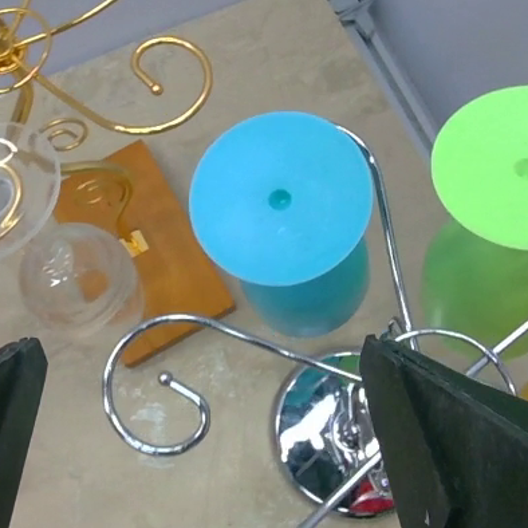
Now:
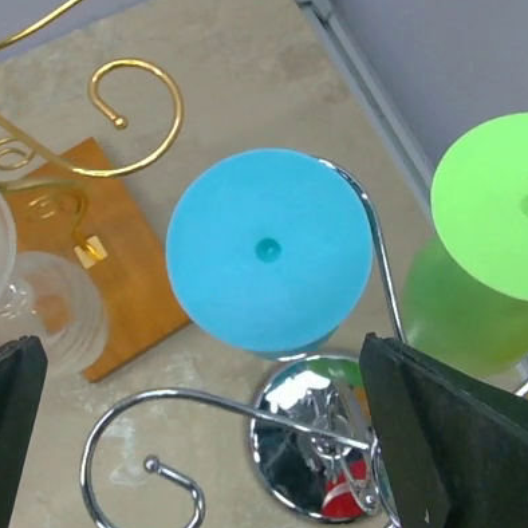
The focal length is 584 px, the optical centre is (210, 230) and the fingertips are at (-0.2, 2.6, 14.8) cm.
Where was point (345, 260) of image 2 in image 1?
[347, 209]
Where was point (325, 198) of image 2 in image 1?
[334, 155]
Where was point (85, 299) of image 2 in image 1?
[122, 272]
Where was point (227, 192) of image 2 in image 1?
[246, 148]
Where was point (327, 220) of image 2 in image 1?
[334, 175]
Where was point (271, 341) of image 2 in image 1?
[279, 276]
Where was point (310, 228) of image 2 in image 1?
[319, 182]
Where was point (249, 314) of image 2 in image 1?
[260, 254]
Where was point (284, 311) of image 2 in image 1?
[291, 252]
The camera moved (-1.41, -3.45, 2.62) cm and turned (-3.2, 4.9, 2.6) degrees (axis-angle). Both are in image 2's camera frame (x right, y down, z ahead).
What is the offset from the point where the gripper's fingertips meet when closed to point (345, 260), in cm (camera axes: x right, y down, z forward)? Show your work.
Match in image 1: (347, 209)
Lens distortion: small
Without the rotation = (347, 209) rotated by (3.2, -4.9, -2.6) degrees = (294, 172)
Shift in y = 172 - 260 = -88 px
Pixels from centre = 172 - 230 = -58 px
Depth = (focal length * move down - pixels from centre * move ahead) / shift = (584 * (-3.45) - (-58) * 2.62) / (-88) = (-2014.8 - (-151.96)) / (-88) = -1862.84 / (-88) = 21.2 cm
Right of the camera = (x - centre x) * depth / focal length = (345 - 210) * 21.2 / 584 = 4.9 cm
Down from the camera = (y - centre y) * depth / focal length = (260 - 230) * 21.2 / 584 = 1.1 cm
From the fingertips = (right, down, depth) - fingertips = (4.9, 1.1, 21.2) - (-0.2, 2.6, 14.8) = (5.1, -1.5, 6.4) cm
Between the fingers? no
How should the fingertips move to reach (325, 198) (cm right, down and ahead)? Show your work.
Match in image 1: (334, 155)
Lens distortion: small
Without the rotation = (334, 155) rotated by (3.2, -4.9, -2.6) degrees = (279, 118)
Shift in y = 118 - 198 = -80 px
Pixels from centre = 118 - 230 = -112 px
Depth = (focal length * move down - pixels from centre * move ahead) / shift = (584 * (-3.45) - (-112) * 2.62) / (-80) = (-2014.8 - (-293.44)) / (-80) = -1721.36 / (-80) = 21.5 cm
Right of the camera = (x - centre x) * depth / focal length = (325 - 210) * 21.5 / 584 = 4.2 cm
Down from the camera = (y - centre y) * depth / focal length = (198 - 230) * 21.5 / 584 = -1.2 cm
From the fingertips = (right, down, depth) - fingertips = (4.2, -1.2, 21.5) - (-0.2, 2.6, 14.8) = (4.4, -3.8, 6.7) cm
Between the fingers? no
